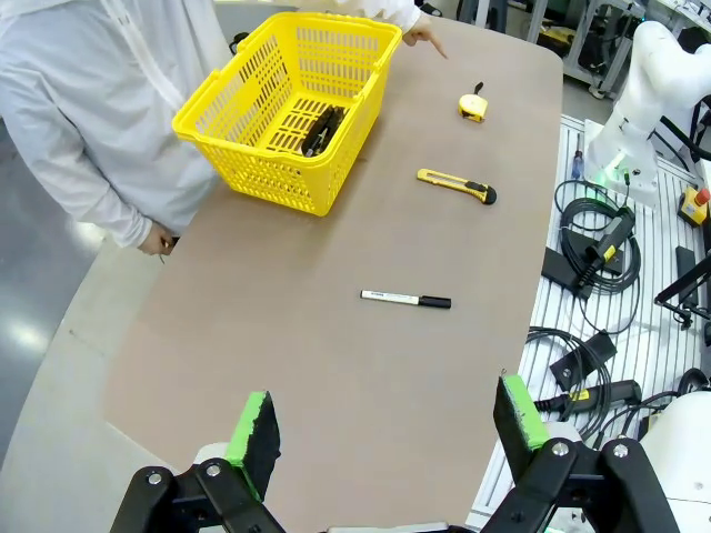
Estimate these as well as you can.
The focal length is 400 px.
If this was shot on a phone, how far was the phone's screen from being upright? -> 65 degrees
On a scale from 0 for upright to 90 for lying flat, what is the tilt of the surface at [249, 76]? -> 8 degrees
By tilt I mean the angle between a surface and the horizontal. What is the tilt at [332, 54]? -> 83 degrees
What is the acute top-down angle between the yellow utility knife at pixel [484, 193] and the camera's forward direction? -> 60 degrees
